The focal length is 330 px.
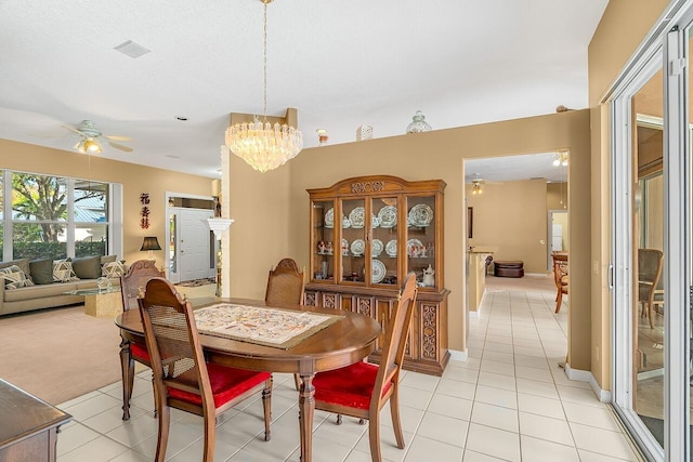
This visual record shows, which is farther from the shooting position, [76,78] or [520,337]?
[520,337]

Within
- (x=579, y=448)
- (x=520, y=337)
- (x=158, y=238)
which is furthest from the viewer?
(x=158, y=238)

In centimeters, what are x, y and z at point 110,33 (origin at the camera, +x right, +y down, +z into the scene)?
(-187, -157, 261)

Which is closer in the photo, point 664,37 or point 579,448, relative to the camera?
point 664,37

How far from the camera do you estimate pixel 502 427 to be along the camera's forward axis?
7.42 feet

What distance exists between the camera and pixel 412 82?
3.52m

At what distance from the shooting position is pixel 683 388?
149cm

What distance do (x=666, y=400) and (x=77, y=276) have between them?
7.85 metres

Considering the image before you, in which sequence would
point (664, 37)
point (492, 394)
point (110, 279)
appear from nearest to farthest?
point (664, 37) → point (492, 394) → point (110, 279)

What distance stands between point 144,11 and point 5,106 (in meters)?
3.21

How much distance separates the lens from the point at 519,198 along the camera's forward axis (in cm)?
963

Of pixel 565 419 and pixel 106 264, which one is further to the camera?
pixel 106 264

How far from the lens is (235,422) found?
2338mm

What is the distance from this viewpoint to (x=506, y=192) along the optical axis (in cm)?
976

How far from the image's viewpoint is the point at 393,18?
248cm

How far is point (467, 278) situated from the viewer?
3.89m

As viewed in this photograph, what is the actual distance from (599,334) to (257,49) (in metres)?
3.70

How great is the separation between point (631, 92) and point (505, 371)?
8.28 ft

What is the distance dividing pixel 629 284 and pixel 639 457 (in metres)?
1.06

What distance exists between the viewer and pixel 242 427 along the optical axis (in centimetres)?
227

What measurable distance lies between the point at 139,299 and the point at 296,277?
4.37 ft

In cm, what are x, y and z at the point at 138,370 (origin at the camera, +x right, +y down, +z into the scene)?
(-205, 137, 323)

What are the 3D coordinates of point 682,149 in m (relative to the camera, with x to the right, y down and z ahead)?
(1.54, -0.37, 1.51)
